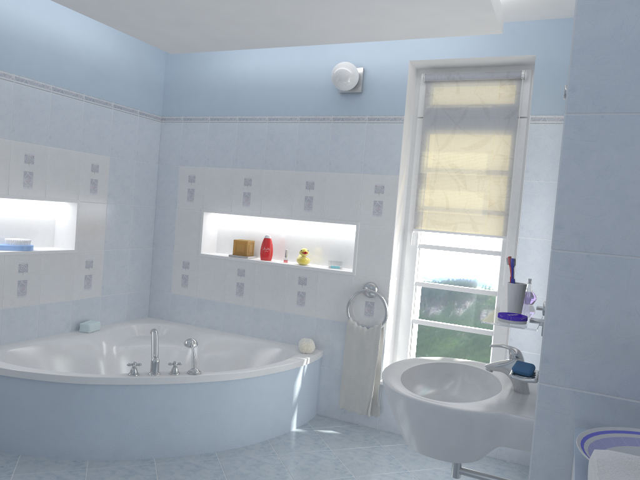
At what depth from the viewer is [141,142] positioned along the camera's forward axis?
4.20 meters

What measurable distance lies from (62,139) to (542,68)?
2.99 meters

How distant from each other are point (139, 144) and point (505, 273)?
2783 millimetres

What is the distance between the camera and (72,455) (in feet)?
9.46

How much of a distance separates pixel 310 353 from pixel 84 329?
154 centimetres

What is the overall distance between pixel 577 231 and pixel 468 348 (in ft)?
7.84

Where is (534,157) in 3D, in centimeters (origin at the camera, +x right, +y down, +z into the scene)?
(125, -48, 323)

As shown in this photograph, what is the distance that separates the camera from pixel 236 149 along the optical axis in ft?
13.4

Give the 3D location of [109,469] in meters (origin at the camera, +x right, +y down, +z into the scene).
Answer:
(-1.07, 1.17, 2.82)

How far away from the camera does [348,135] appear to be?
12.2 ft

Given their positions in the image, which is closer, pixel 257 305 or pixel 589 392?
pixel 589 392

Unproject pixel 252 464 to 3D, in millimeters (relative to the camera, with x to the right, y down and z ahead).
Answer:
(-367, 1214, 3003)

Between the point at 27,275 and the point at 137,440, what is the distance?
50.6 inches

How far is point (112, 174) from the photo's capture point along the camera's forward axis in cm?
398

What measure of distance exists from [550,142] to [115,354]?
3.09 metres

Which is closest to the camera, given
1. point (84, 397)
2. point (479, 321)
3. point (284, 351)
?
point (84, 397)

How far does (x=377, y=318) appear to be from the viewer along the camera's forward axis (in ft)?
11.9

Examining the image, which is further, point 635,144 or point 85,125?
point 85,125

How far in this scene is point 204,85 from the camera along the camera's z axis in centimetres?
420

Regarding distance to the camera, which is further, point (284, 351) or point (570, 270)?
point (284, 351)

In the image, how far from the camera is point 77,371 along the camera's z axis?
358 centimetres

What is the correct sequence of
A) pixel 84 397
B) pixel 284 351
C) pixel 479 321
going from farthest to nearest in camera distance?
pixel 284 351
pixel 479 321
pixel 84 397

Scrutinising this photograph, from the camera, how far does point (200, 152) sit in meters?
4.22
